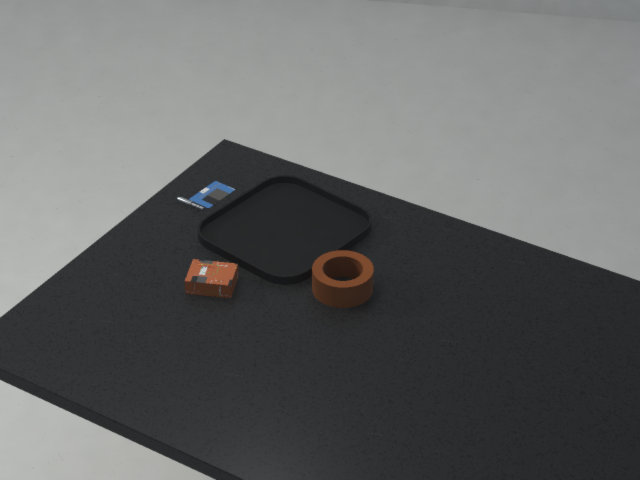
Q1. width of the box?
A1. about 0.09 m

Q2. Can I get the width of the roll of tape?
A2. about 0.11 m

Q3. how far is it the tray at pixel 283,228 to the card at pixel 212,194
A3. about 0.19 m

